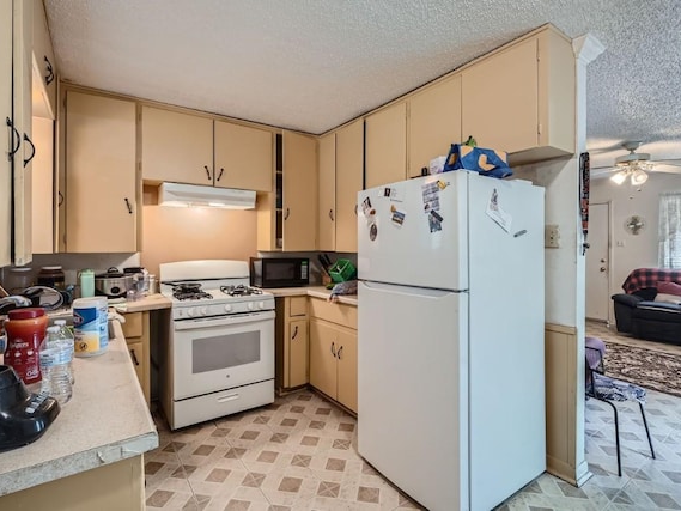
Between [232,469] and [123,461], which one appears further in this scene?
[232,469]

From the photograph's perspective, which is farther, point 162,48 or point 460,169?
point 162,48

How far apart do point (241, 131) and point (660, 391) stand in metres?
4.10

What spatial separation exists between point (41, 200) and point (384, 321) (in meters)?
2.12

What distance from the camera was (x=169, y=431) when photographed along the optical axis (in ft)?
8.20

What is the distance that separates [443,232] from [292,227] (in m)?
1.89

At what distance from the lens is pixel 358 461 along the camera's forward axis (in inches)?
85.3

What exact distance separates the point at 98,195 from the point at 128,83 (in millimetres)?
743

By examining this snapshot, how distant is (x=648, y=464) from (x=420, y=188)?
206 cm

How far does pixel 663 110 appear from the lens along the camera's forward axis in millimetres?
2839

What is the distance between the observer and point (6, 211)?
96 cm

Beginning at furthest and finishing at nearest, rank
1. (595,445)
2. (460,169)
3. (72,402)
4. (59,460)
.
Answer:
1. (595,445)
2. (460,169)
3. (72,402)
4. (59,460)

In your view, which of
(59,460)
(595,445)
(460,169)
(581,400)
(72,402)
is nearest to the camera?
(59,460)

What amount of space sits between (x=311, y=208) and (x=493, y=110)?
5.94 ft

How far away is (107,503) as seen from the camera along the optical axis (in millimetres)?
796

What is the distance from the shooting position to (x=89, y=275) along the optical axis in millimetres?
2410

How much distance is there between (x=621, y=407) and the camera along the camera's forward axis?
289cm

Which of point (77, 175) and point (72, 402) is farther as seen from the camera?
point (77, 175)

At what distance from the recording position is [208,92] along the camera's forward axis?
8.21ft

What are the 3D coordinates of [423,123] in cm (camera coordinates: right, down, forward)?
(53, -84, 240)

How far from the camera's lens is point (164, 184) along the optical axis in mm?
2668

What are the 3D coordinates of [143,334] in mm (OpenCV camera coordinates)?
(-1243, 497, 2373)

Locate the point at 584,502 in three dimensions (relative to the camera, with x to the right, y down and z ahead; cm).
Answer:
(117, 118, 180)
